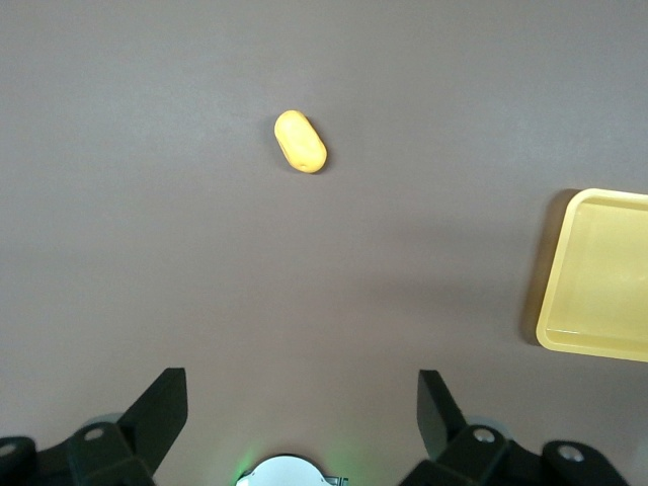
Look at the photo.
If I drew a straight line from the spot at pixel (400, 266) to the spot at pixel (547, 325), how long would it be? Measure in metres. -> 0.267 meters
If I drew a straight line from the spot at pixel (545, 90) to the spot at pixel (409, 226), how long would it be? Measure in metres. -> 0.281 meters
If I drew a straight line from the spot at pixel (545, 169) to the spot at pixel (217, 165), how long would it be? Measure in metres. -> 0.509 meters
What depth would a depth sensor at the camera report for the spot at pixel (217, 165)? Measure in metres. -> 0.613 meters
How far off is the spot at pixel (547, 325) from whoever took this picture? Measure in metres. -> 0.649 meters
Which of these two is further from the camera: the spot at pixel (545, 90), the spot at pixel (46, 307)? -> the spot at pixel (46, 307)
